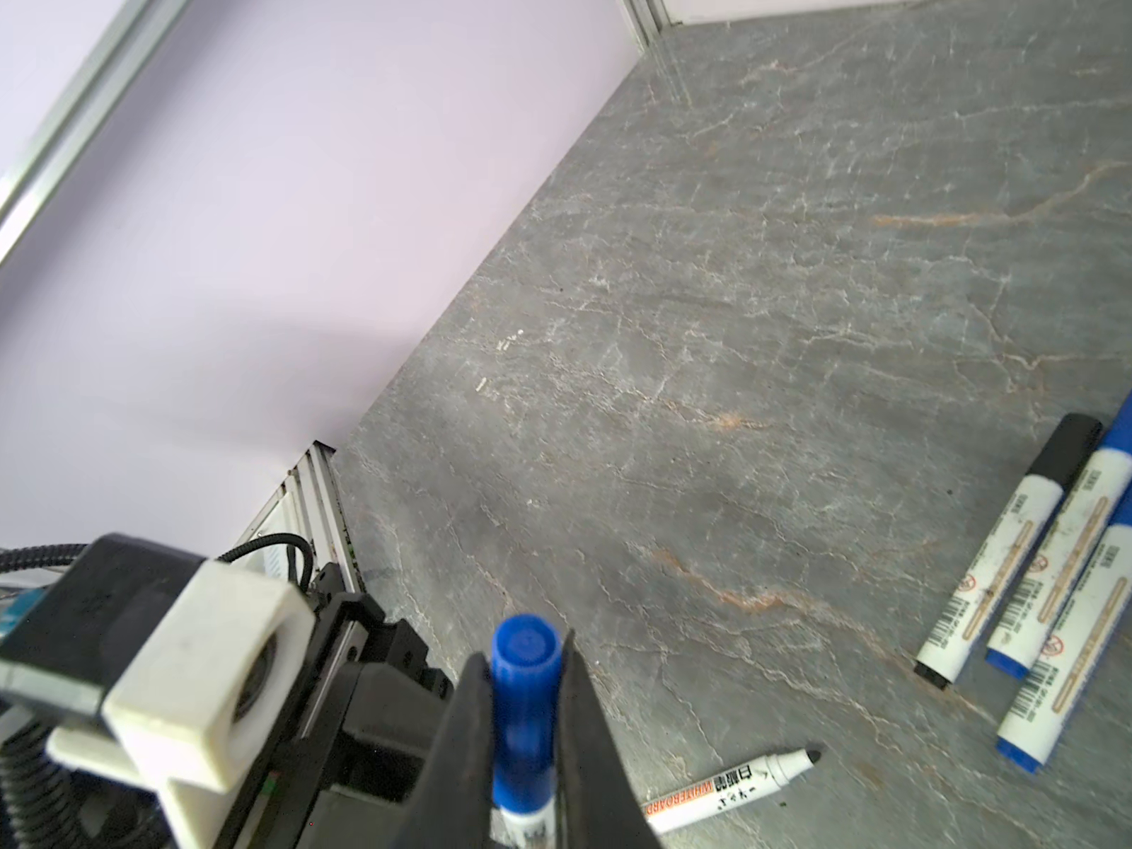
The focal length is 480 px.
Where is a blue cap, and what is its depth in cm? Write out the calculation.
Pixel: (528, 647)
Edges: (526, 614), (526, 813)
Size in pixels = 813 - 614 = 199 px
Real size ≈ 3.7 cm
Distance = focal length · real size / size in pixels = 480 · 3.7 / 199 = 8.9 cm
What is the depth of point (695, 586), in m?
0.302
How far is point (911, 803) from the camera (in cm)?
21.0
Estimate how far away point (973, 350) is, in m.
0.267
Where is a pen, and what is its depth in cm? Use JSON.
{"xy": [754, 780], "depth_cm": 23.5}
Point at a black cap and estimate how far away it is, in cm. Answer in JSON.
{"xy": [1075, 437], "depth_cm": 22.1}
